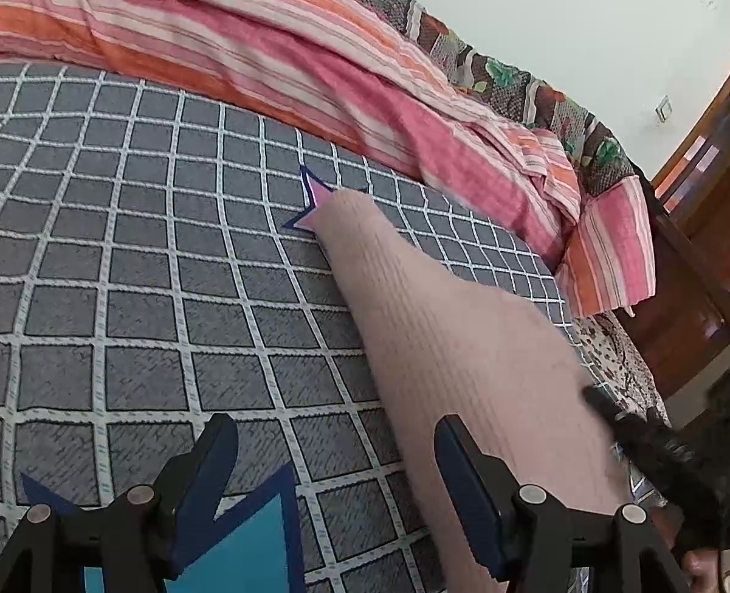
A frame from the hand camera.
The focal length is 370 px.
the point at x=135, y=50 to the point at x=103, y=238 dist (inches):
11
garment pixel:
x=452, y=353
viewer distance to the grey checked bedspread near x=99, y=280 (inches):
6
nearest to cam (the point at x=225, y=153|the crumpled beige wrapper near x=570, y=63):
not visible
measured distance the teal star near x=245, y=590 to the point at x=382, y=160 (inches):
18
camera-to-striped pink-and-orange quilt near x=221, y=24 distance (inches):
12
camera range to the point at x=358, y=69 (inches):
15
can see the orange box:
false
